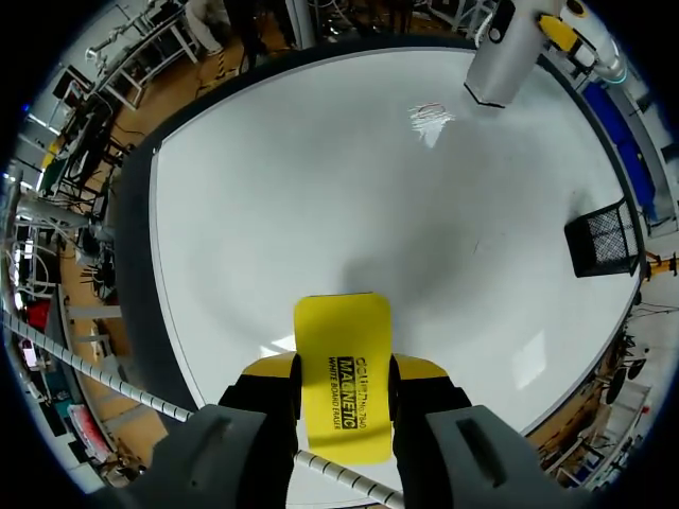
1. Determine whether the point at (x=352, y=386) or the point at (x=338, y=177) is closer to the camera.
The point at (x=352, y=386)
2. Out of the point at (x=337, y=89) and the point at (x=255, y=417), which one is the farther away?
The point at (x=337, y=89)
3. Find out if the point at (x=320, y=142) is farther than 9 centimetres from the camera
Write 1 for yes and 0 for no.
1
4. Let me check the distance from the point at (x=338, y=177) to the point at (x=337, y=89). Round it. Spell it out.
Thirteen centimetres
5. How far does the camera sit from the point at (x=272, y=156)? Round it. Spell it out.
Twenty-one centimetres
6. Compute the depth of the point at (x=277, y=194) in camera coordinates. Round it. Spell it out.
Twenty centimetres
